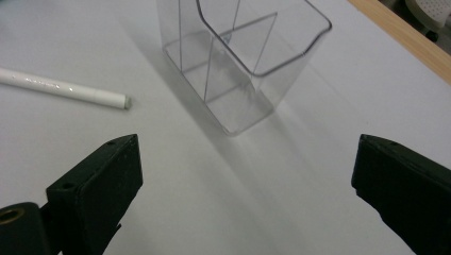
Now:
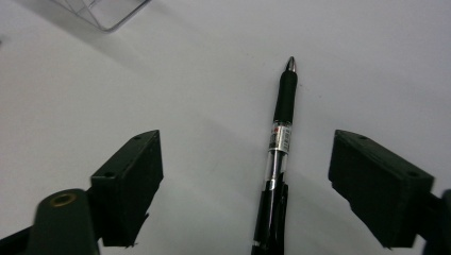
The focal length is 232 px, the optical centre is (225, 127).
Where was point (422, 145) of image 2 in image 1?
out of view
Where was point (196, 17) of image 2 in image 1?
[308, 150]
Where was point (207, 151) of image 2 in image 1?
out of view
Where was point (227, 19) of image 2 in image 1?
[334, 164]
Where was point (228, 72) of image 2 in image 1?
[328, 225]
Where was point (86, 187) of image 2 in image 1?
out of view
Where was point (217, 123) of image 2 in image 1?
out of view
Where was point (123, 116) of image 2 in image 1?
[233, 239]
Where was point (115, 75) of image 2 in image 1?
[231, 189]
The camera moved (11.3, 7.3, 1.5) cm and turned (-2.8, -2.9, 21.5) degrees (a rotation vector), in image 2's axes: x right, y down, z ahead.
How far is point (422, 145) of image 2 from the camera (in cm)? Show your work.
Same point in image 1: out of view, so can't triangulate
Depth ≈ 13.8 cm
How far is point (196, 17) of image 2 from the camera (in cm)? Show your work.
Same point in image 1: (308, 150)
Lens distortion: small
Without the rotation = (308, 150) rotated by (2.8, 2.9, -21.5) degrees = (322, 104)
Shift in x = 322 − 196 = 126 px
Pixels from centre = 322 − 225 = 97 px
Depth = (focal length × move right − pixels from centre × move ahead) ÷ shift = (232 × 11.3 − 97 × 1.5) ÷ 126 = (2621.6 − 145.5) ÷ 126 = 2476.1 ÷ 126 = 19.7 cm
